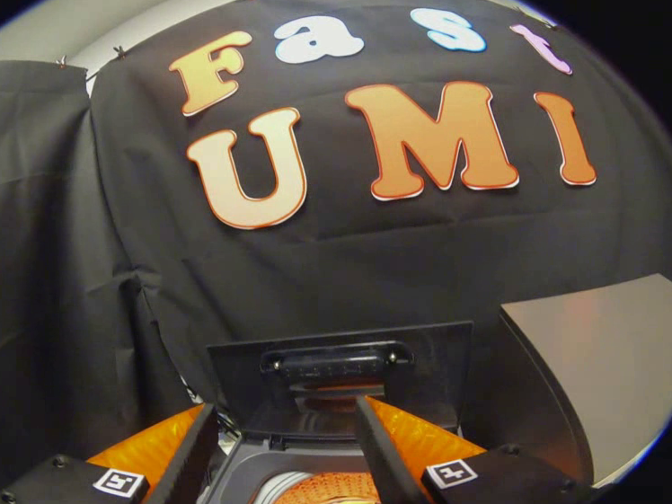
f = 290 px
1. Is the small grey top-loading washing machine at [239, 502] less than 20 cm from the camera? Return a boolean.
False
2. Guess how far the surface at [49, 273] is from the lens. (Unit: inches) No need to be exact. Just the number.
20
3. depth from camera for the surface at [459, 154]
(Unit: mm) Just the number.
646
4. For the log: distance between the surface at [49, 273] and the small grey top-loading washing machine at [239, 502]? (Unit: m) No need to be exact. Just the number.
0.79
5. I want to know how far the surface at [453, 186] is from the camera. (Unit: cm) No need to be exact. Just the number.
67
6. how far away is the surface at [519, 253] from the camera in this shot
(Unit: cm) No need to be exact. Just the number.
67
